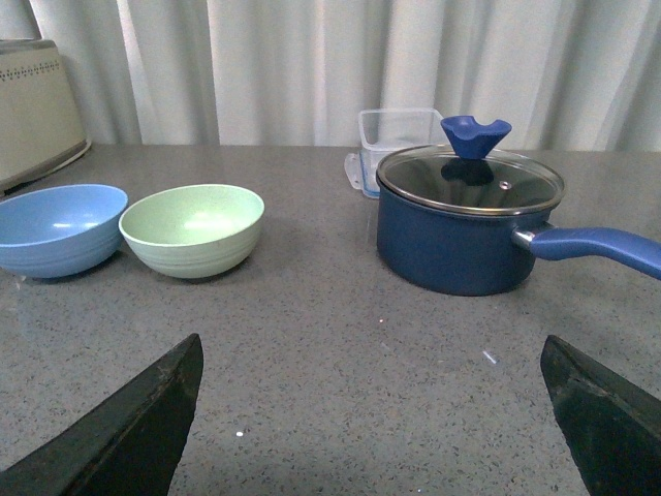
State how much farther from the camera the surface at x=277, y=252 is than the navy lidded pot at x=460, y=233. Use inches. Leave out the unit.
4.0
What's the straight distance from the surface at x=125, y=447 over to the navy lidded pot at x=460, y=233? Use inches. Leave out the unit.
12.0
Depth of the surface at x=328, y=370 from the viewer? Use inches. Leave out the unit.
11.6
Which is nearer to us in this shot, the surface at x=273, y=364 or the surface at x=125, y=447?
surface at x=125, y=447
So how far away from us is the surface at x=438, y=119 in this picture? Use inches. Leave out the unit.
27.1
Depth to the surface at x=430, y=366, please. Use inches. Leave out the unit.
11.8
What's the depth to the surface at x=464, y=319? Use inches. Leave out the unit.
13.5
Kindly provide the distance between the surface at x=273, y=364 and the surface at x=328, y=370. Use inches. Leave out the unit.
1.6
